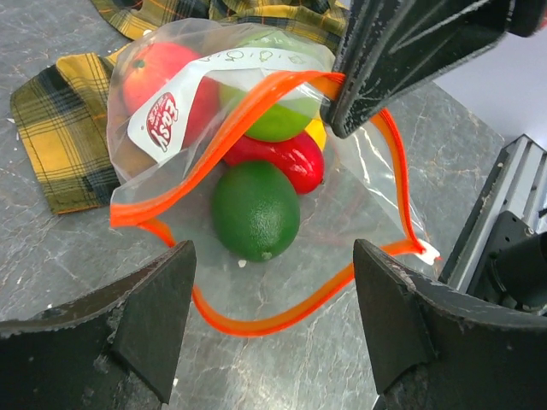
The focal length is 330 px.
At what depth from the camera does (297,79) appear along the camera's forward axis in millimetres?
120

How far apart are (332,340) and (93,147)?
25.3cm

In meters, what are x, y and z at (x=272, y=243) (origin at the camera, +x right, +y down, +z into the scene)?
(-0.005, 0.027, 0.237)

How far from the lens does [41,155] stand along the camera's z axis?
264 millimetres

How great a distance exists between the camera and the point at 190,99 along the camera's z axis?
15.4 cm

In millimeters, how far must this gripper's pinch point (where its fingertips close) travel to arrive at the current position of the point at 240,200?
98

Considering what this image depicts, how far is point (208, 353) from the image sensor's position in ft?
0.772

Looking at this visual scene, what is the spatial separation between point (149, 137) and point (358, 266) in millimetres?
116

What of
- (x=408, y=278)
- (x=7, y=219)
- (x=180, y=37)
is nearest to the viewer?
(x=408, y=278)

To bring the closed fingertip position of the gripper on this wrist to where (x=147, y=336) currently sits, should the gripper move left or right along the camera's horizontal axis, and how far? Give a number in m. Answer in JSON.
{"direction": "left", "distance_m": 0.035}

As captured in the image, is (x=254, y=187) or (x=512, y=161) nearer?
(x=254, y=187)

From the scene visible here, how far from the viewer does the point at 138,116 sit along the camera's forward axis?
0.575 ft

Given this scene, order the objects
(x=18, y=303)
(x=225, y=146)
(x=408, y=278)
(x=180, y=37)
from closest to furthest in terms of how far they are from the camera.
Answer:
(x=408, y=278) → (x=225, y=146) → (x=18, y=303) → (x=180, y=37)

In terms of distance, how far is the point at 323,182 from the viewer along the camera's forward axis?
352 millimetres

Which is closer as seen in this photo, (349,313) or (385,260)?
(385,260)

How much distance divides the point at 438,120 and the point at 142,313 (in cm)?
50.7

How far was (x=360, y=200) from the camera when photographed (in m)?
0.357

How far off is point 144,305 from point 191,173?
0.056 m

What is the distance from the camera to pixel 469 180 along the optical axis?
0.439 meters

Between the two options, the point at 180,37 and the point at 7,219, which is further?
the point at 180,37

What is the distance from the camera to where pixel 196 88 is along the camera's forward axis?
0.154 m

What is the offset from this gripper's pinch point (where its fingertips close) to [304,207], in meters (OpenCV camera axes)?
(0.028, -0.016, 0.178)

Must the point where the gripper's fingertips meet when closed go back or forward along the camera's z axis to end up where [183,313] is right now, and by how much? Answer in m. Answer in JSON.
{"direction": "back", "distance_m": 0.021}

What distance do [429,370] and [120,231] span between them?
24.2 cm

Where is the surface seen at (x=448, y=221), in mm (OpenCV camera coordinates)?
(197, 20, 385)

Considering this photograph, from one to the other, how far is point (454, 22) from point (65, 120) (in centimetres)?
28.2

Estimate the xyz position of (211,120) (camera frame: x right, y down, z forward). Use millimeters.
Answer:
(-29, -36, 144)
